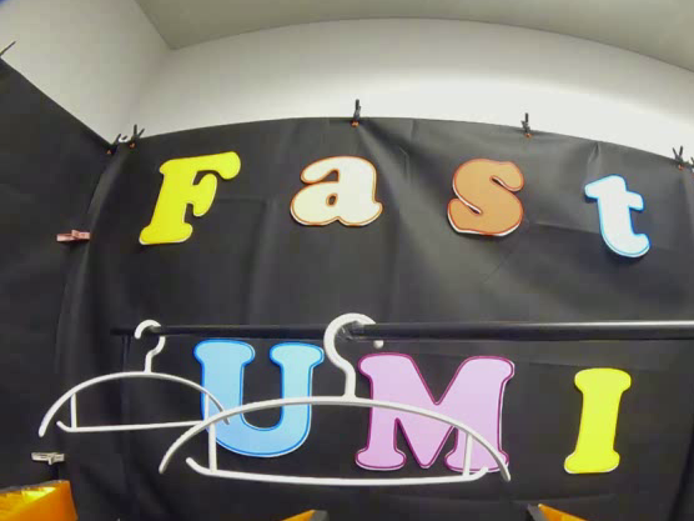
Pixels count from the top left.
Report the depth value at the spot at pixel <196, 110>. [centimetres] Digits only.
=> 132.5
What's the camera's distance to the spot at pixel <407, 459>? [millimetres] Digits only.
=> 778
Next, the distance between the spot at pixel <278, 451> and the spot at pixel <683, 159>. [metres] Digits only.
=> 1.671
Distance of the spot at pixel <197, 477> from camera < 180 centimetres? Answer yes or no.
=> Yes.
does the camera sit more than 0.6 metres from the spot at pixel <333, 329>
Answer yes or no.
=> No.
